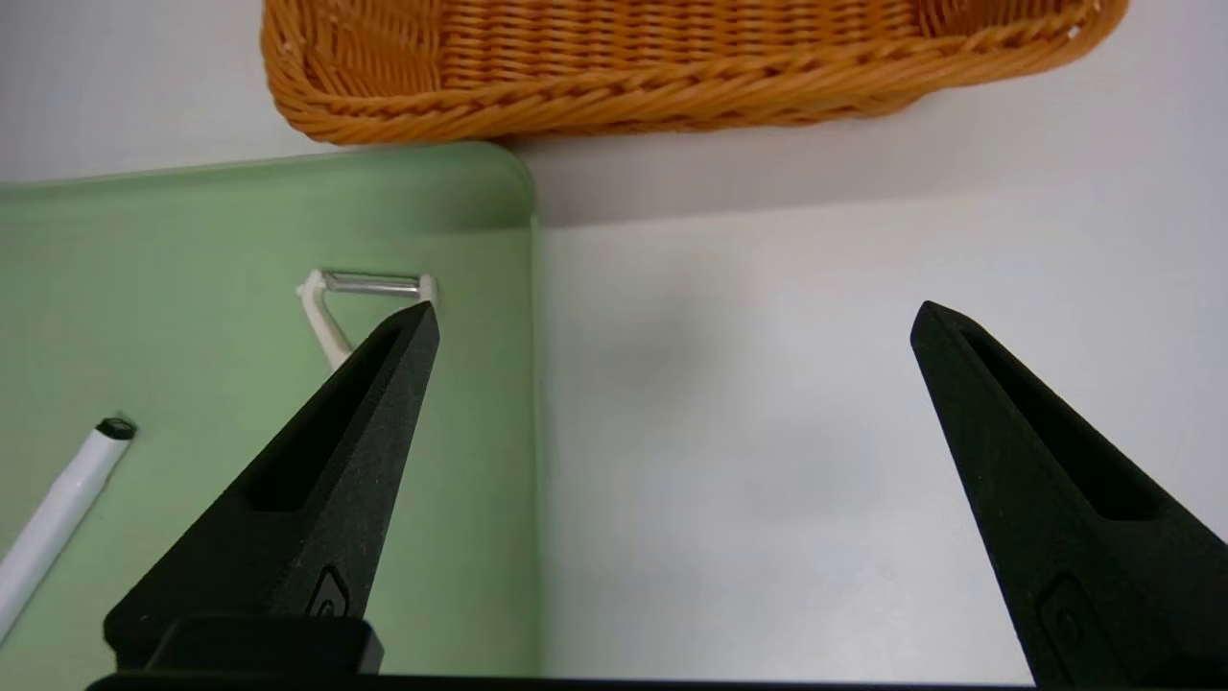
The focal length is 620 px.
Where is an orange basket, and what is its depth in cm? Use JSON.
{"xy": [394, 70], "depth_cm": 27.7}
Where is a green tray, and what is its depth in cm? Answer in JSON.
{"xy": [155, 262], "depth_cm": 31.8}
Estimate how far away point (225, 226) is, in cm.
31.7
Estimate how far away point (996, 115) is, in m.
0.28
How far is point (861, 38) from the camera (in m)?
0.28
